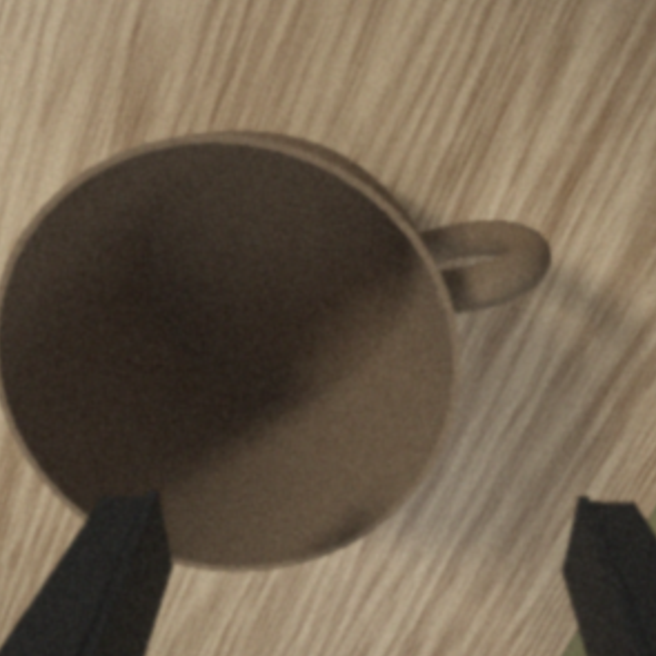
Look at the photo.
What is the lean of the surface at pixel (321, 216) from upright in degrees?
90 degrees

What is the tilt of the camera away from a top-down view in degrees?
20 degrees

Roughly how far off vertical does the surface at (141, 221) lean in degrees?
9 degrees

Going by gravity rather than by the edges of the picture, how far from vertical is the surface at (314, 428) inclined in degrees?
7 degrees

